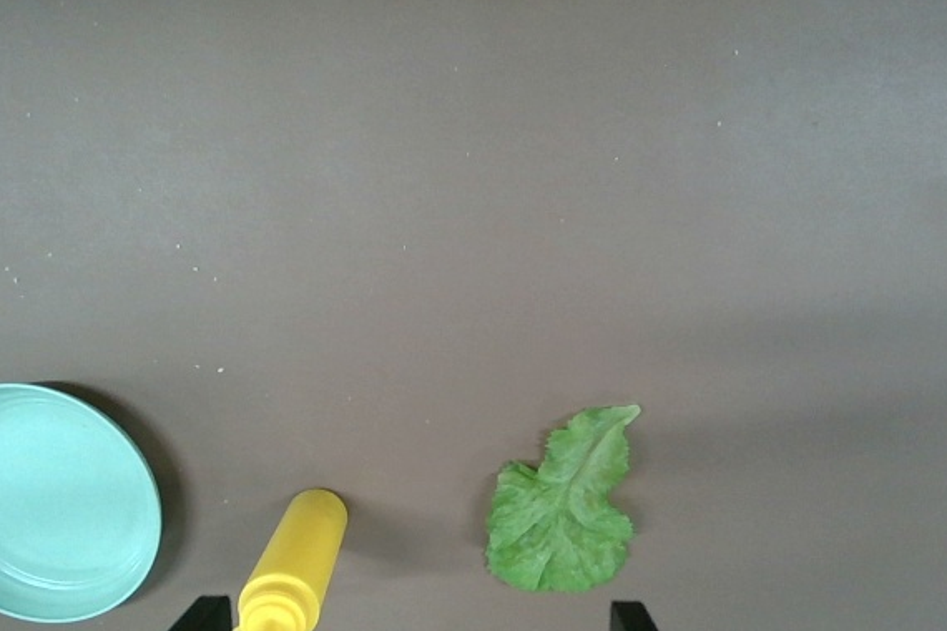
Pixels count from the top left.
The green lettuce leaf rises 0.023m from the table.
